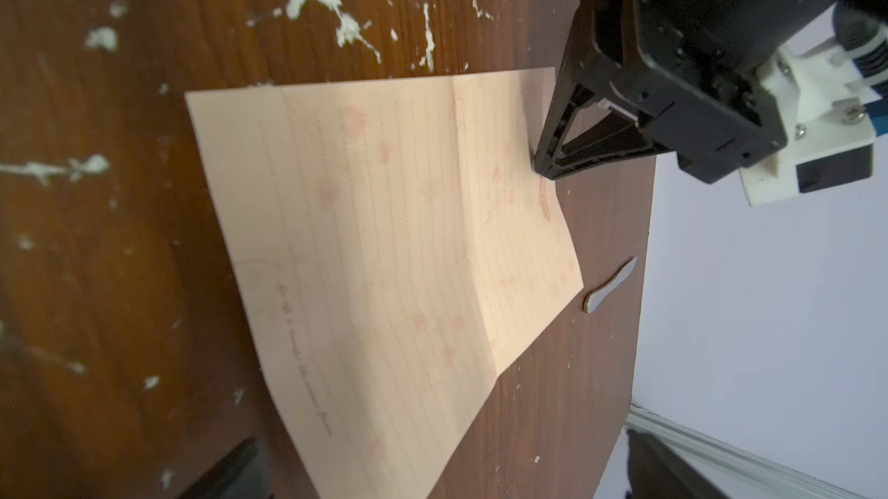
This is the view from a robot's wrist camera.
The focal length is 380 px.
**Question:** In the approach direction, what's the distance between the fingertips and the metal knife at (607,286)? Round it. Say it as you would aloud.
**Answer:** thirty centimetres

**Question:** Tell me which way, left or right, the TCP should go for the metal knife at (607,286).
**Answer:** right

